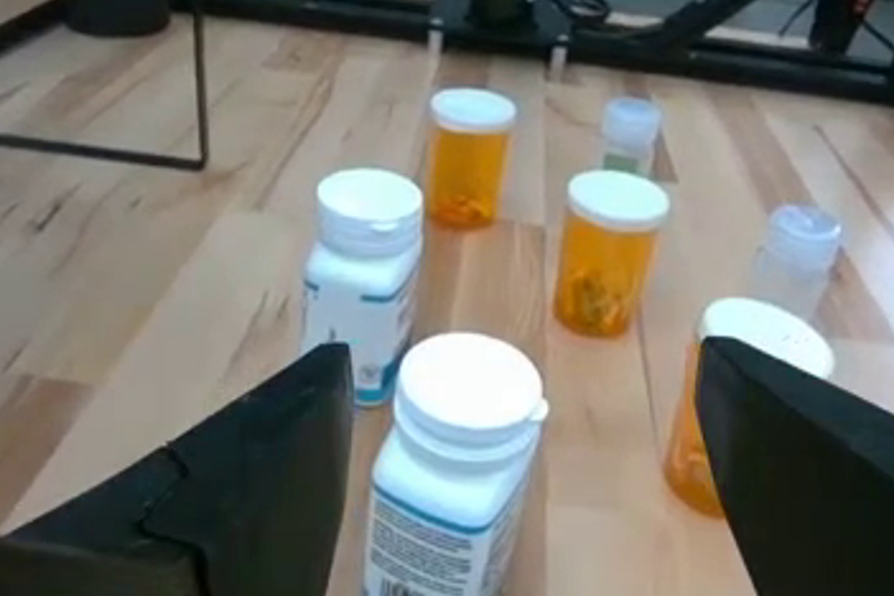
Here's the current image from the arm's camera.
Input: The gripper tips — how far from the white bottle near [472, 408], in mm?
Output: I'd put it at 106 millimeters.
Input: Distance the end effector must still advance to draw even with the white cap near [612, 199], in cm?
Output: Around 24.8 centimeters to go.
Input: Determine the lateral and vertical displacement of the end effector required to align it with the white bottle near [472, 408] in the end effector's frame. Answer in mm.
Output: The in-plane displacement from the gripper axis to the white bottle near [472, 408] amounts to 4 millimeters left and 59 millimeters down.
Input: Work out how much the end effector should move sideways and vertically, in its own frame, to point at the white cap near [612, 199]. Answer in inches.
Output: To line the gripper up with the white cap near [612, 199] in its own frame, it should move 2.4 inches right and 2.1 inches down.
